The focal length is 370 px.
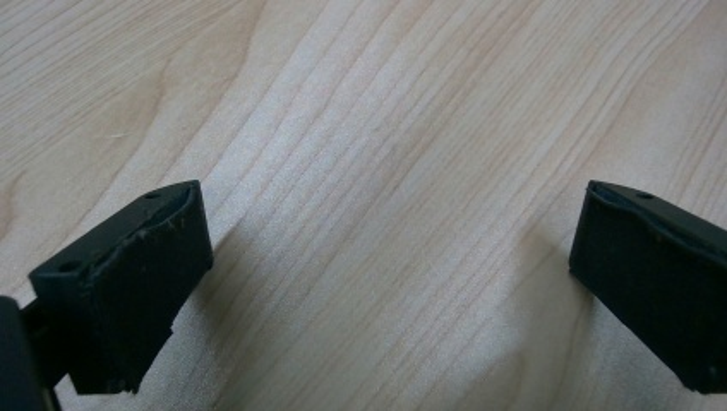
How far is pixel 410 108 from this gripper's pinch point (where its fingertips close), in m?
0.027

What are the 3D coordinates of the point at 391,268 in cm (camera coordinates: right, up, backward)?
(0.7, -1.6, -9.4)

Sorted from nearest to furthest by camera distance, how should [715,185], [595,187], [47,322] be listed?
[47,322] < [595,187] < [715,185]

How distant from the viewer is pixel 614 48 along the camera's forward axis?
0.122m

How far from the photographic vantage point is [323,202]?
0.332ft

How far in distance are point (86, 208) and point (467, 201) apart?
103 mm

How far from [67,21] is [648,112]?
0.192 m

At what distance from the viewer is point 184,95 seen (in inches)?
4.52

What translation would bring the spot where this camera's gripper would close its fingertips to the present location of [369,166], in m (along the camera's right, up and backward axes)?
(-0.003, 0.006, 0.002)

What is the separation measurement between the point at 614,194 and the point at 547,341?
37 mm

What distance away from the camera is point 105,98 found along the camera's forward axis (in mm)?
114

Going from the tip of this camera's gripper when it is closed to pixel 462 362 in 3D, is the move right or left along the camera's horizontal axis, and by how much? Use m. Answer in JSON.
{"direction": "right", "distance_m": 0.018}

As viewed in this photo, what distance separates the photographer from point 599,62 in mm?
120

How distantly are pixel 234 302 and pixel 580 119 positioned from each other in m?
0.111

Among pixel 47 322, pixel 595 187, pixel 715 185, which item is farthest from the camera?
pixel 715 185

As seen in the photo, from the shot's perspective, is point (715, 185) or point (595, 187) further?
point (715, 185)

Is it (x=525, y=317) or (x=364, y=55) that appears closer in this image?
(x=525, y=317)

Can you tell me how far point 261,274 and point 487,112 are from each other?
0.264ft

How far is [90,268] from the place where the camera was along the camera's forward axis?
0.053 metres

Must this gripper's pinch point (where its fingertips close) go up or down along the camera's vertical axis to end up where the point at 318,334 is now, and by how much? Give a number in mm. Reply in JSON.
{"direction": "down", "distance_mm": 35}

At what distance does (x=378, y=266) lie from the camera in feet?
0.310

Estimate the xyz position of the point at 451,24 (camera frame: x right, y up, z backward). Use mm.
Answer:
(30, 62, -126)

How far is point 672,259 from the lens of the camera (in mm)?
62

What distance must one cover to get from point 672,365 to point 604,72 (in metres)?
0.092

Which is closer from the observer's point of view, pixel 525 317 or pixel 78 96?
pixel 525 317

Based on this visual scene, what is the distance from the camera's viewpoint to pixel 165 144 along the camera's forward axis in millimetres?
108

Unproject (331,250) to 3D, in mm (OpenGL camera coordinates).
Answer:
(-8, -12, -96)
